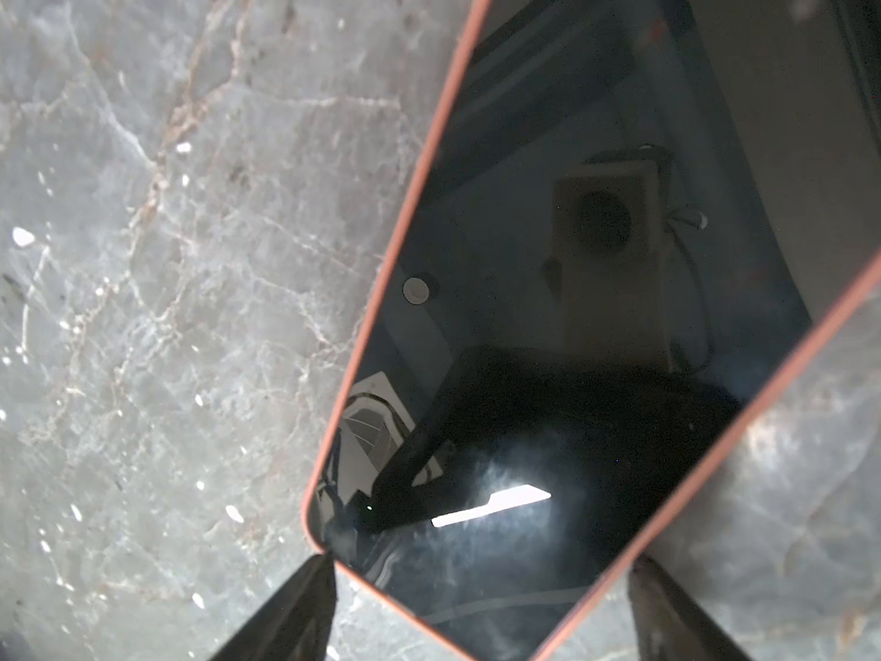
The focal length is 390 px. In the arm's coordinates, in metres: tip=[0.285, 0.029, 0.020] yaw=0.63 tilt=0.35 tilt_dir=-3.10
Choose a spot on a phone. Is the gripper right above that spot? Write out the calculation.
Phone: at (584, 303)
Where the gripper would land: (489, 545)
Gap right in the image ≈ 0.021 m
Gap up in the image ≈ 0.060 m
Image right, in the arm's axes = (cos(yaw), sin(yaw)) = (cos(0.63), sin(0.63)) = (0.808, 0.589)
Image up, in the arm's axes = (-sin(yaw), cos(yaw)) = (-0.589, 0.808)
Move = gap right * image right + gap up * image up = 0.021 * (0.808, 0.589) + 0.060 * (-0.589, 0.808) = (-0.018, 0.061) m
Goal = tip + move = (0.285, 0.029) + (-0.018, 0.061) = (0.267, 0.090) m
Length of the move = sqrt((-0.018)^2 + 0.061^2) = 0.064 m
Lined up (within 0.02 m)? 0.064 >= 0.02, so no
